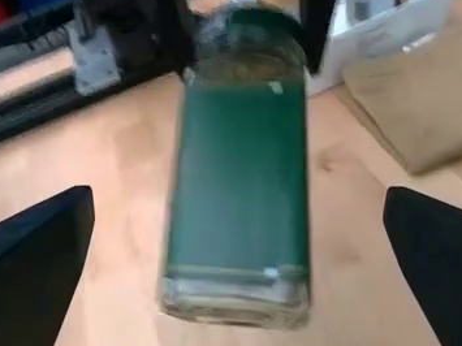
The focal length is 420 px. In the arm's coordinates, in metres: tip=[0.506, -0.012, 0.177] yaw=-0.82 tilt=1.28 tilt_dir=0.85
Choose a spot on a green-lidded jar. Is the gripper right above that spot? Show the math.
Green-lidded jar: pixel (234, 271)
Going straight down, the gripper lands at: (250, 234)
Gap right in the image: about -0.006 m
Gap up in the image: about -0.008 m
Image right, in the arm's axes = (cos(yaw), sin(yaw)) = (cos(-0.82), sin(-0.82)) = (0.682, -0.731)
Image up, in the arm's axes = (-sin(yaw), cos(yaw)) = (0.731, 0.682)
Move = gap right * image right + gap up * image up = -0.006 * (0.682, -0.731) + (-0.008) * (0.731, 0.682) = (-0.010, -0.001) m
New position = tip + move = (0.506, -0.012) + (-0.010, -0.001) = (0.496, -0.013) m
Distance to move = sqrt((-0.010)^2 + (-0.001)^2) = 0.010 m
Lined up (within 0.02 m)? 0.010 < 0.02, so yes
